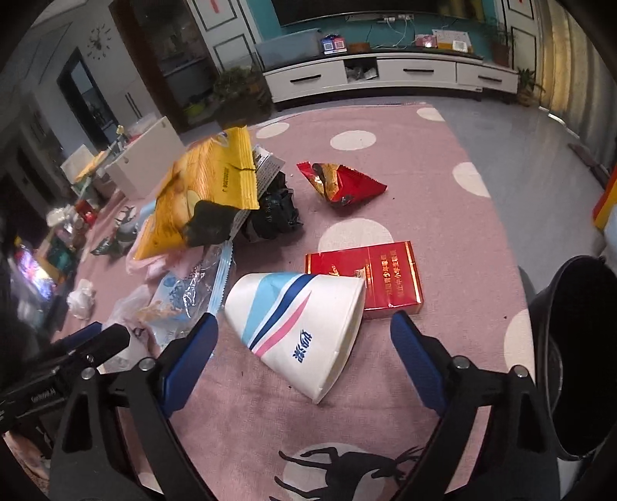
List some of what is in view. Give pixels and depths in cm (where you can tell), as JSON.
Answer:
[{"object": "tipped paper cup", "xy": [297, 328], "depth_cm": 14.2}, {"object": "dark bin", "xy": [571, 355]}, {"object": "red carton", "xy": [370, 275], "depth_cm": 17.4}]

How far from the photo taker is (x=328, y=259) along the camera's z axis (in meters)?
0.193

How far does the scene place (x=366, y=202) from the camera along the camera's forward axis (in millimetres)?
251

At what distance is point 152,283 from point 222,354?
0.123 m

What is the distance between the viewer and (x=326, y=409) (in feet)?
0.465

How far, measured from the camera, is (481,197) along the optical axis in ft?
0.702

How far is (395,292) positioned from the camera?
162mm

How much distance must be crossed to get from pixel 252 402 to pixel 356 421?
0.266ft

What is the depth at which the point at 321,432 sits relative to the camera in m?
0.131

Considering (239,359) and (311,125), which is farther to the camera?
(311,125)

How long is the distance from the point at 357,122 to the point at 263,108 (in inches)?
59.87

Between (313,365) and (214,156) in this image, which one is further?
(214,156)

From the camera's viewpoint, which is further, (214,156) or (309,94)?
(309,94)

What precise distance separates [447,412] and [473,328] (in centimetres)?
13.3

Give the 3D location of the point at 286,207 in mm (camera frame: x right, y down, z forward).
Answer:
(-19, -39, 219)

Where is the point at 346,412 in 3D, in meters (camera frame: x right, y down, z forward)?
(0.028, 0.114, 0.137)

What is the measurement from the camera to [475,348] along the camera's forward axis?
0.442 feet

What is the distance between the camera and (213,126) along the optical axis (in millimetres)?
2027
